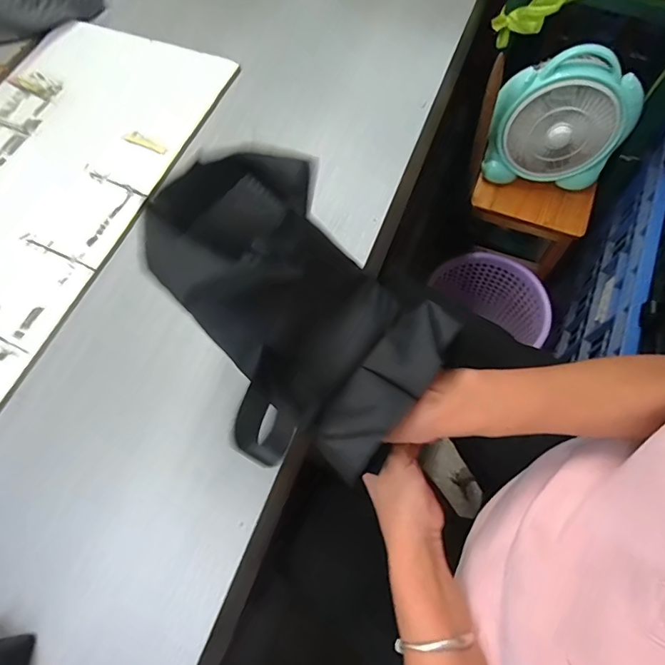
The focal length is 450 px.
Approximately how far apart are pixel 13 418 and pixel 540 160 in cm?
91.0

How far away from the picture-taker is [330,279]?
362 mm

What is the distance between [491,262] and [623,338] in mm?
344

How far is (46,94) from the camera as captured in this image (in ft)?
2.06

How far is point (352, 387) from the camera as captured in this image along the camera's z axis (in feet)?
1.18

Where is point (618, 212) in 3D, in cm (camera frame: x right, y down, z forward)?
(64.6, -27.1, 100.9)

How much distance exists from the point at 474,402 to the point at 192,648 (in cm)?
32.0

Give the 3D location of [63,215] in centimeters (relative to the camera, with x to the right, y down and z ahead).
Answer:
(-32.9, -14.3, 54.8)

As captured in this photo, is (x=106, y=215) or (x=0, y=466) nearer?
(x=0, y=466)

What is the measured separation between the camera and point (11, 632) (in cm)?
38.7

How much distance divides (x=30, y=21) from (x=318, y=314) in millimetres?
657

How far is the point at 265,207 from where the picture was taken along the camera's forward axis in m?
0.34

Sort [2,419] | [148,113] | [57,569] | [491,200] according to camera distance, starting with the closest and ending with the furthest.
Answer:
1. [57,569]
2. [2,419]
3. [148,113]
4. [491,200]

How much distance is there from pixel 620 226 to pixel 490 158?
336 millimetres

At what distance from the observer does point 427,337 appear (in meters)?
0.35

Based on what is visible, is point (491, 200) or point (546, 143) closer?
point (546, 143)

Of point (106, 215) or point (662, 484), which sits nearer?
point (662, 484)

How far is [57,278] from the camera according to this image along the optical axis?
51.5cm

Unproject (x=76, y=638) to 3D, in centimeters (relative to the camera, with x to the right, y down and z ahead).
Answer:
(-22.2, 26.5, 38.8)

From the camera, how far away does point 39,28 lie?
650 mm

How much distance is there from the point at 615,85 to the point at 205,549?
872mm

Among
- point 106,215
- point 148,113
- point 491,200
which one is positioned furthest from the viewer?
point 491,200

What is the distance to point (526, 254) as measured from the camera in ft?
4.07
